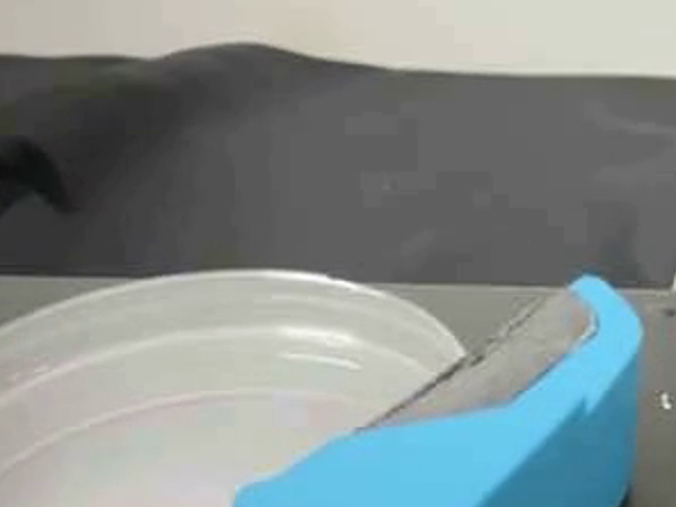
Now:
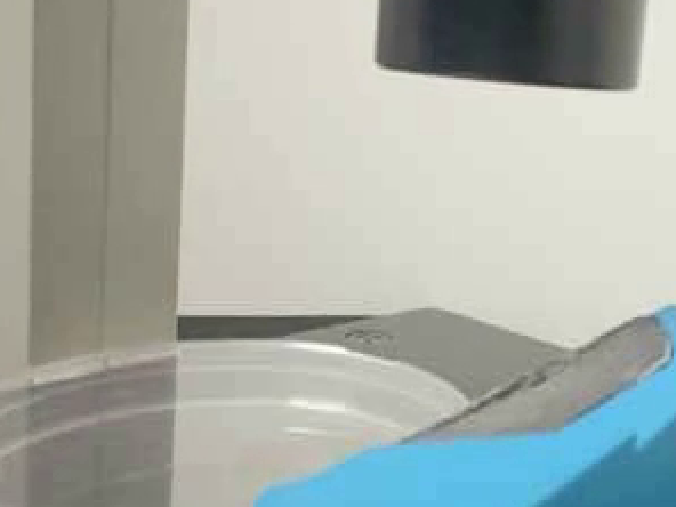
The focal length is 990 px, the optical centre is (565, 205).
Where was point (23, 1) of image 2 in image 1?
out of view
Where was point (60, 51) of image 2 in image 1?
out of view
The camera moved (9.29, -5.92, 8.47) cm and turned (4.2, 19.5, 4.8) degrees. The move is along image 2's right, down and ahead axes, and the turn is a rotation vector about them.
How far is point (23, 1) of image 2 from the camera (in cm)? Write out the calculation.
Match in image 1: out of view, so can't triangulate
Depth by eye ≈ 24.9 cm
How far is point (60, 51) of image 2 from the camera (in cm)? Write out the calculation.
Match in image 1: out of view, so can't triangulate
Depth by eye ≈ 25.6 cm
